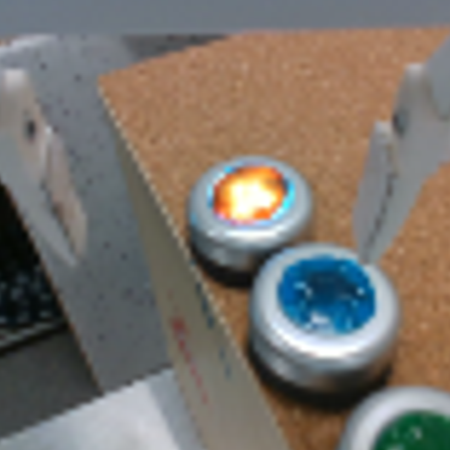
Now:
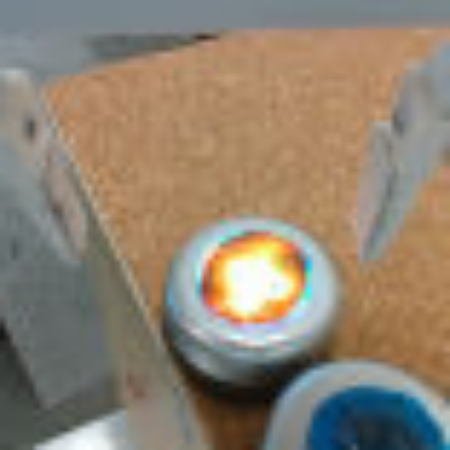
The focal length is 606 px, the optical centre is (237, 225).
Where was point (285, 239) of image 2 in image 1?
[274, 169]
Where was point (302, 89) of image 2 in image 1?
[302, 70]
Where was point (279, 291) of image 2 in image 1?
[266, 202]
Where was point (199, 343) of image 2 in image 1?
[210, 239]
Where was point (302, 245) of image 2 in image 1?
[286, 172]
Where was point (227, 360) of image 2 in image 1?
[229, 249]
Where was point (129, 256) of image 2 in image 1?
[164, 196]
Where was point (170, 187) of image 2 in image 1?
[193, 144]
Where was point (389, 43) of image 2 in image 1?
[376, 31]
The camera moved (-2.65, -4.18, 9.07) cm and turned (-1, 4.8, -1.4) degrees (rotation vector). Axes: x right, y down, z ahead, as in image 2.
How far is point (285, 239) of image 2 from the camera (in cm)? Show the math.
Same point in image 1: (274, 169)
Lens distortion: small
Corrected for the turn = (274, 169) rotated by (1, -4.8, 1.4) degrees = (225, 159)
Parallax in y = 159 - 239 = -80 px
Pixels from centre = 159 - 225 = -66 px
Depth = (focal length * move down - pixels from centre * move ahead) / parallax = (606 * (-4.18) - (-66) * 9.07) / (-80) = (-2533.08 - (-598.62)) / (-80) = -1934.46 / (-80) = 24.2 cm
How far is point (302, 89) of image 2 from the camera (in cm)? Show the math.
Same point in image 1: (302, 70)
Lens distortion: small
Corrected for the turn = (302, 70) rotated by (1, -4.8, 1.4) degrees = (255, 61)
Parallax in x = 255 - 302 = -47 px
Pixels from centre = 255 - 237 = 18 px
Depth = (focal length * move right - pixels from centre * move ahead) / parallax = (606 * (-2.65) - 18 * 9.07) / (-47) = (-1605.9 - 163.26) / (-47) = -1769.16 / (-47) = 37.6 cm
